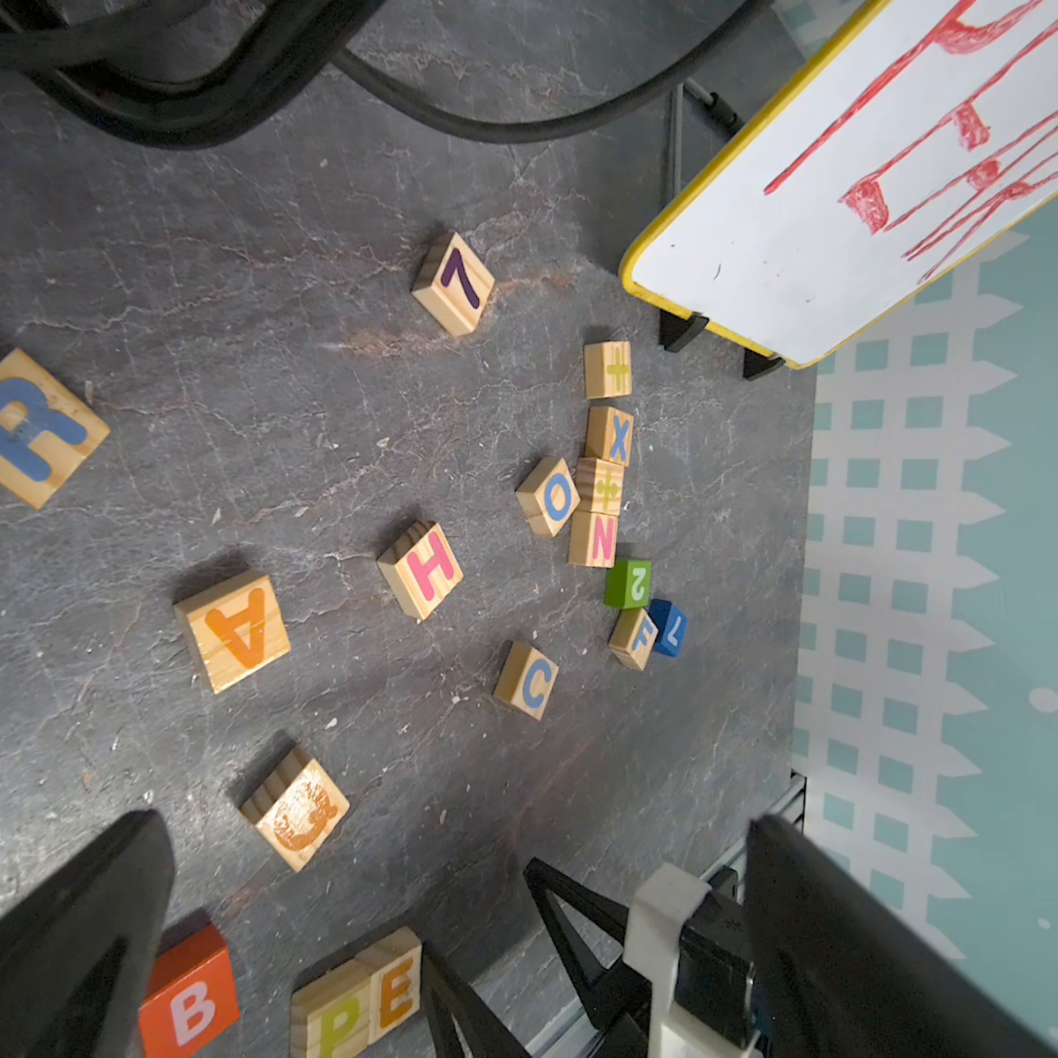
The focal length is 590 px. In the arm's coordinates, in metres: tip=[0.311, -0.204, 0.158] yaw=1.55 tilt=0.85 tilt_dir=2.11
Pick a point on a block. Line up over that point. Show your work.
Block: pixel (234, 629)
Going straight down, the gripper lands at: (153, 656)
Offset right in the image: about 0.022 m
Offset up in the image: about 0.007 m
Image right, in the arm's axes = (cos(yaw), sin(yaw)) = (cos(1.55), sin(1.55)) = (0.021, 1.000)
Image up, in the arm's axes = (-sin(yaw), cos(yaw)) = (-1.000, 0.021)
Move = offset right * image right + offset up * image up = 0.022 * (0.021, 1.000) + 0.007 * (-1.000, 0.021) = (-0.007, 0.022) m
Goal = tip + move = (0.311, -0.204) + (-0.007, 0.022) = (0.304, -0.182) m
Distance to move = sqrt((-0.007)^2 + 0.022^2) = 0.023 m
Lined up before moving (within 0.02 m)? 0.023 >= 0.02, so no
